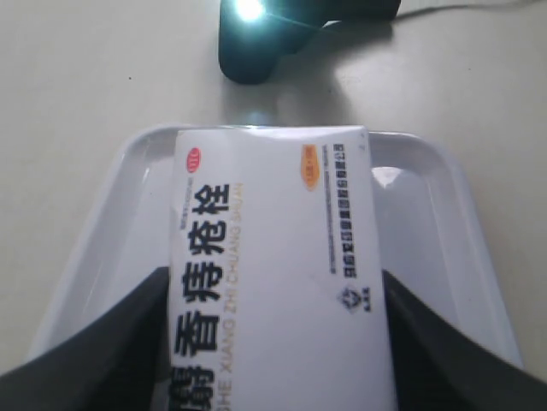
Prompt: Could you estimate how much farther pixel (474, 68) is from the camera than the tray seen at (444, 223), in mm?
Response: approx. 88 mm

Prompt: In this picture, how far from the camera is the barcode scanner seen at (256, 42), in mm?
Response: approx. 278 mm

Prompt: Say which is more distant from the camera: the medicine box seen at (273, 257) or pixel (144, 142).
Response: pixel (144, 142)

